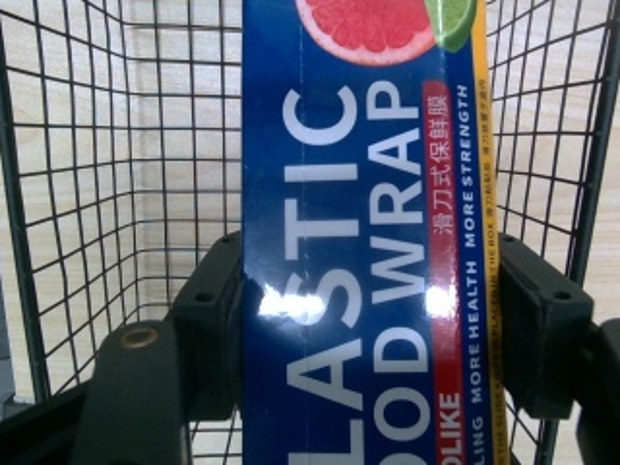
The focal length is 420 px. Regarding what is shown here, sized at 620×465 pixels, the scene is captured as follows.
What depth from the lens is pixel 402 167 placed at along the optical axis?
0.071 m

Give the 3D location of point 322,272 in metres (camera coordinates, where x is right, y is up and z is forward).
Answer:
(0.002, -0.007, 0.071)

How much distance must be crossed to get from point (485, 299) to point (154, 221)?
0.491ft

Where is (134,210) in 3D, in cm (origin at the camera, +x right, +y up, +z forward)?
(-7.5, 1.0, 18.3)

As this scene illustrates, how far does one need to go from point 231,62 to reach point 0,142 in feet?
0.303

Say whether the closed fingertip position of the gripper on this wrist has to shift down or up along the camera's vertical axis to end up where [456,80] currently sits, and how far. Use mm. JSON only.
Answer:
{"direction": "up", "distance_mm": 34}

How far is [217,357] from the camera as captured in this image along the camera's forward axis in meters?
0.072

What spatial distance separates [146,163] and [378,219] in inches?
5.39

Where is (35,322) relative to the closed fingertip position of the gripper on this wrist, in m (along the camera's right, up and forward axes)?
(-0.088, -0.017, 0.003)

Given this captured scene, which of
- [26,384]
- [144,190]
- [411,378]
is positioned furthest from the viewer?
[26,384]

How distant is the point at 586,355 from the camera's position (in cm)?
6.7

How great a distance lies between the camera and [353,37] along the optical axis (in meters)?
0.072

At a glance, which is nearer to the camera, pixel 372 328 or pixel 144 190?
pixel 372 328

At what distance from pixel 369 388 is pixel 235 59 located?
14.4cm

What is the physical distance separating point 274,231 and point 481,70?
4.6 centimetres

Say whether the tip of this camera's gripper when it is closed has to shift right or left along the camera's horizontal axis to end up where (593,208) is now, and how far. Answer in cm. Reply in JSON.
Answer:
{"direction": "right", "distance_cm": 6.0}

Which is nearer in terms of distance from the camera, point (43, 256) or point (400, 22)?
point (400, 22)

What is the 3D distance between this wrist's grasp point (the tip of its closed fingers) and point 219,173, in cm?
9.1

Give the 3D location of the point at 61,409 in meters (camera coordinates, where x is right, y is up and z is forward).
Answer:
(-0.038, -0.027, 0.065)

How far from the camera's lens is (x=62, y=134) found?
0.577ft

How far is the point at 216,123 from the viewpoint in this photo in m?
0.176

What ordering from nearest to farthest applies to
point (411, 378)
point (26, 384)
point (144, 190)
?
point (411, 378) → point (144, 190) → point (26, 384)

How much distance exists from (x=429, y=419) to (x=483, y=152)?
1.83 inches

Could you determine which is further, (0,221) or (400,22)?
(0,221)

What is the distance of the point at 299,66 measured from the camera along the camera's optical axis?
7.3 cm

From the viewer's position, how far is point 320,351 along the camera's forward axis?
0.234 feet

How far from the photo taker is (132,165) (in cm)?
17.9
